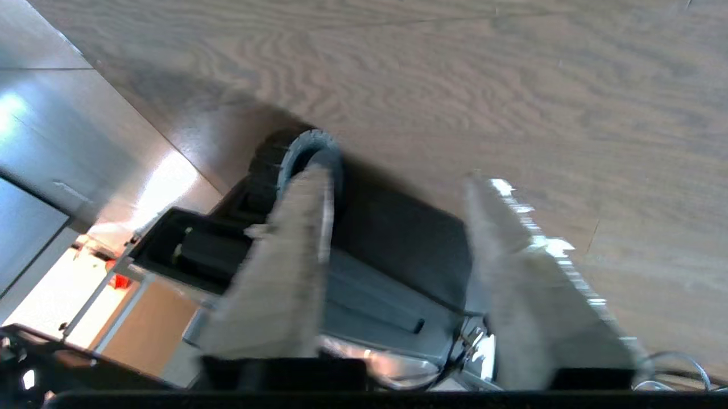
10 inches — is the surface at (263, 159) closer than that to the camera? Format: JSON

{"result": false}

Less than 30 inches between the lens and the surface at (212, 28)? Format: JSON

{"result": true}

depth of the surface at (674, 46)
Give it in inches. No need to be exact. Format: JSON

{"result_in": 10}

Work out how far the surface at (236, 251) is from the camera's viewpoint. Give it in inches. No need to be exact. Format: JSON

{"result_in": 15}

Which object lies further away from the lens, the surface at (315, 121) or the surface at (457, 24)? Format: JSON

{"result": "surface at (315, 121)"}

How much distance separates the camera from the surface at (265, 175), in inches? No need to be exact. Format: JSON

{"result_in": 17}

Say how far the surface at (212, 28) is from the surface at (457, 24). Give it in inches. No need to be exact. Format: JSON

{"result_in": 11}

